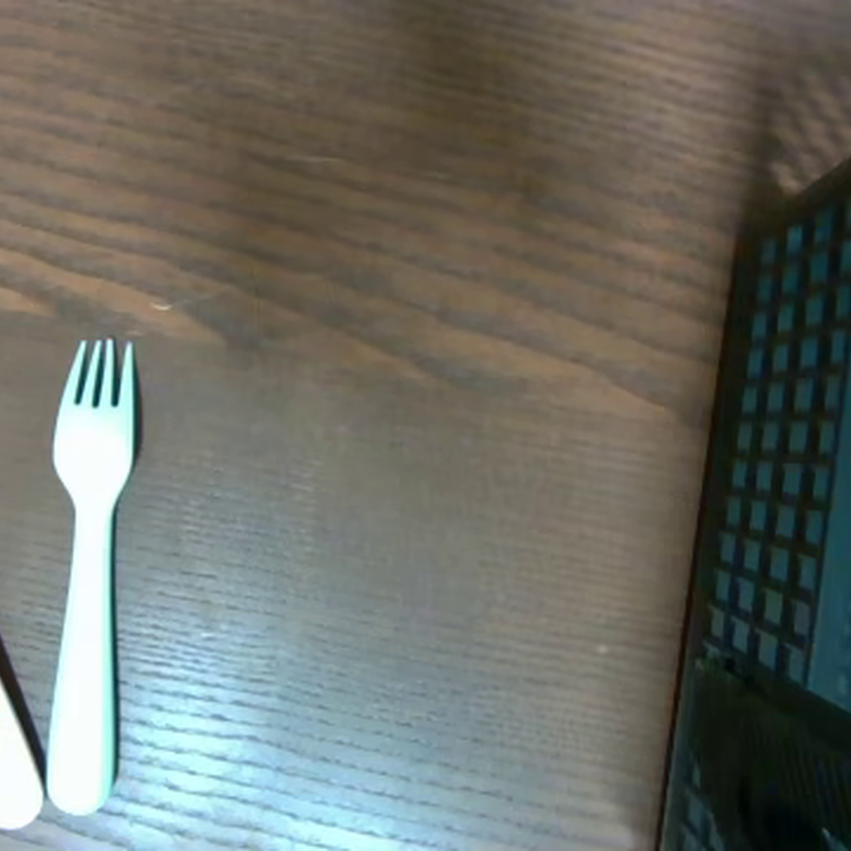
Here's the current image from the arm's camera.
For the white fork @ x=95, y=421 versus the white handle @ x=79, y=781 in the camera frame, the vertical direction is up.
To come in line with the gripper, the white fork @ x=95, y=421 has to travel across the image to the right.
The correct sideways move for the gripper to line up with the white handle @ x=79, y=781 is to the left.
